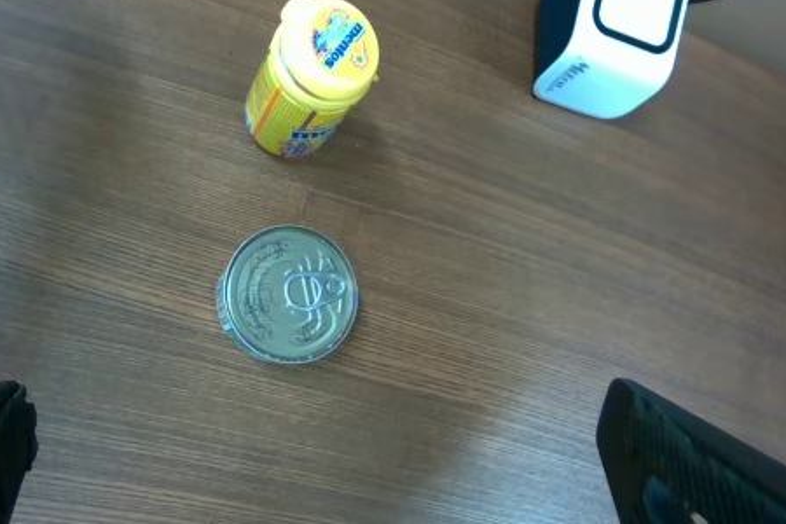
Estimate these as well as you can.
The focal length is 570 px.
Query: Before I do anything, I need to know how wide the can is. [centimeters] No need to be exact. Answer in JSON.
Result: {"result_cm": 8}
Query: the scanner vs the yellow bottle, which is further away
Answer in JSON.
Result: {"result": "scanner"}
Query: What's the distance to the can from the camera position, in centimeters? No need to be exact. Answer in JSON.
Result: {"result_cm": 31}
